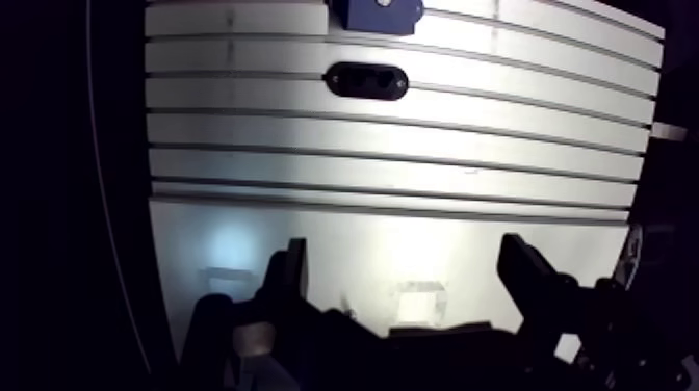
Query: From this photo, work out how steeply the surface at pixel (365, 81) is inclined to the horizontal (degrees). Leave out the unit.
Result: 6
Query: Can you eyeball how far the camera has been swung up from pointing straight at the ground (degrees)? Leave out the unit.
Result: 19
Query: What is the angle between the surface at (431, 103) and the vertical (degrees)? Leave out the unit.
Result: 90
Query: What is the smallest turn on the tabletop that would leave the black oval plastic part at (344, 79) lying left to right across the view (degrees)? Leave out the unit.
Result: 4
